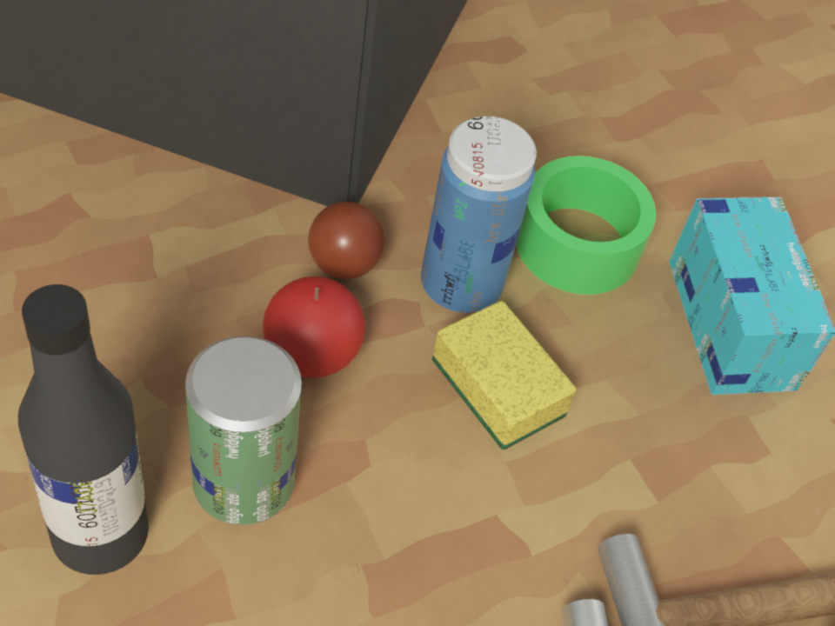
Depth to the spot at pixel (x=227, y=436), please. 68.3 centimeters
What's the distance to the box at (x=750, y=296) from the camera position? 83.8 centimeters
How far is the jar at (x=477, y=213) away from the spot at pixel (x=744, y=49)? 44.7 centimeters
Along the viewing direction, how far away is the jar at (x=477, y=213)? 80.2 centimeters
